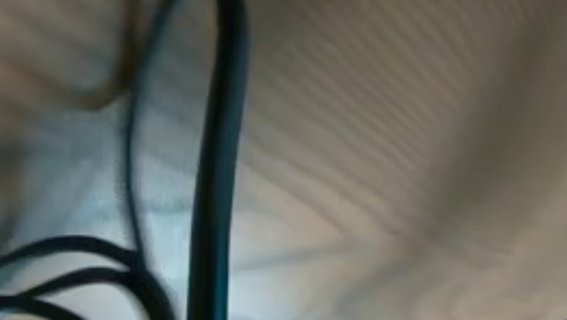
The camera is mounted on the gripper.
<question>Checking: how far is pixel (14,199) from my camera right now?</question>
<answer>About 182mm</answer>
<question>I'd like to know the distance between pixel (14,199) and pixel (246,247).</question>
<answer>About 120mm</answer>
<question>Depth of pixel (255,72) from the viewer?</question>
<answer>About 207mm</answer>
